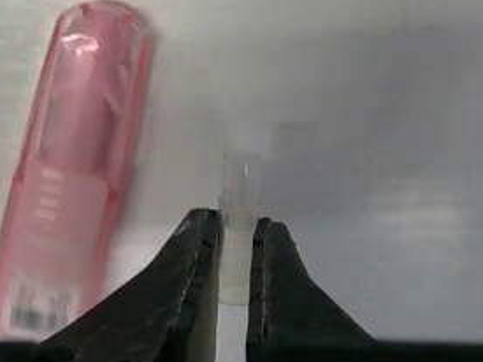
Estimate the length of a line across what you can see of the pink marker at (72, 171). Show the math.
Real span: about 2.4 cm
Edge pixels: (20, 160), (123, 182)
Apparent span = sqrt((123 - 20)^2 + (182 - 160)^2) = 105 px
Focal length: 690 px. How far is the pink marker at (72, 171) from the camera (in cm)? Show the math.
Distance = focal length * real span / apparent span = 690 * 2.4 / 105 = 15.8 cm
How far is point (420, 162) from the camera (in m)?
0.174
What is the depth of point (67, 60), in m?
0.152
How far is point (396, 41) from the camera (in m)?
0.164
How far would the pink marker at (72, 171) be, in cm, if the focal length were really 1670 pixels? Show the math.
Distance = focal length * real span / apparent span = 1670 * 2.4 / 105 = 38.2 cm
